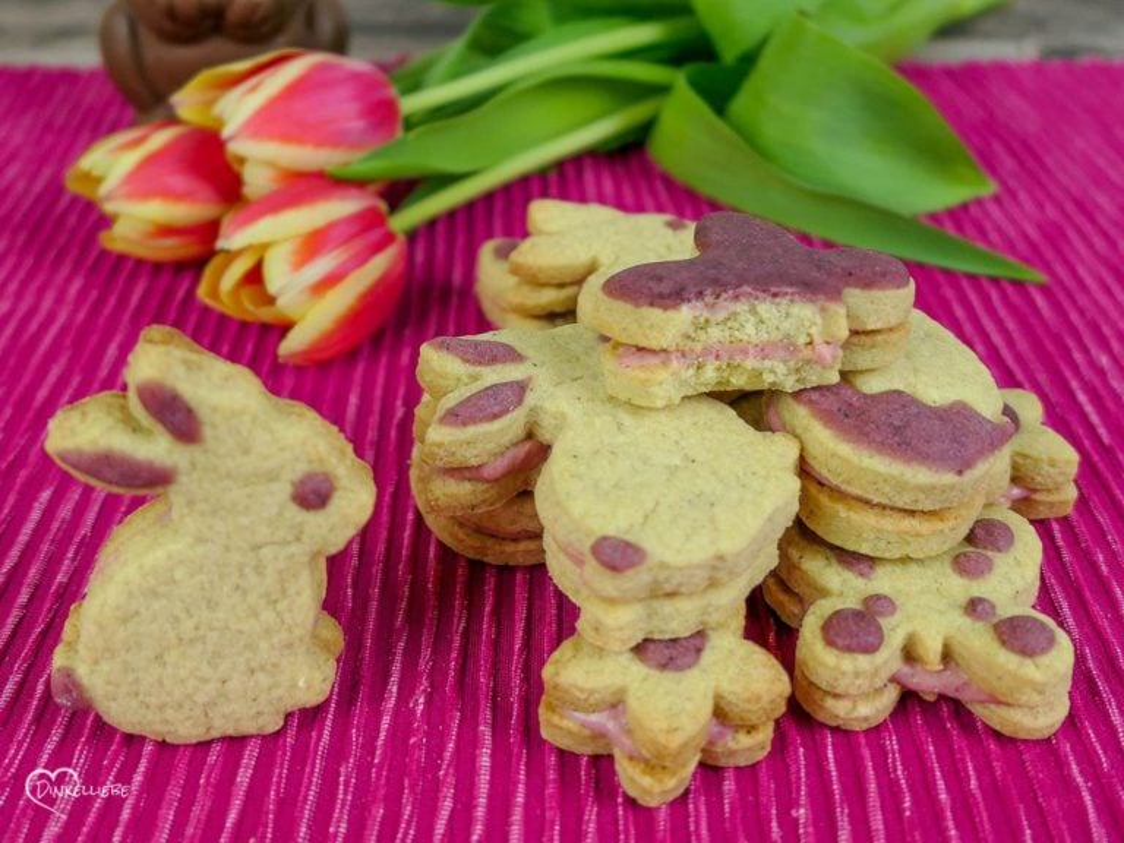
Q1. Along its longest axis, how long is the bunny-shaped cookie seen at (207, 549)?
A1. 0.065 meters

Q2. Camera distance of the tulip stem seen at (551, 59)?
A2. 0.466 meters

Q3. Which is more close to camera, the bunny-shaped cookie seen at (207, 549) or the tulip flower seen at (291, 111)?
A3. the bunny-shaped cookie

Q4. Looking at this photo, what's the depth of the dark purple chocolate topping seen at (752, 267)?
A4. 0.326 meters

Q5. I'd like the real length of the tulip flower seen at (291, 111), please.
A5. 0.050 meters

Q6. How far does the dark purple chocolate topping seen at (752, 267) extend at its longest?
A6. 0.052 meters

